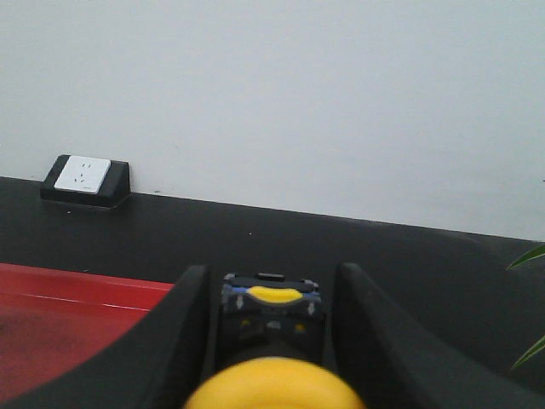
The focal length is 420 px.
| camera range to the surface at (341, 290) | 4.3 inches |
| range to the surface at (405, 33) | 29.4 inches |
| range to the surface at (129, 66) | 32.1 inches |
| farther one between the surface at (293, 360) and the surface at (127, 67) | the surface at (127, 67) |
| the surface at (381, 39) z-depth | 29.7 inches |
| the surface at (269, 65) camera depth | 31.1 inches |
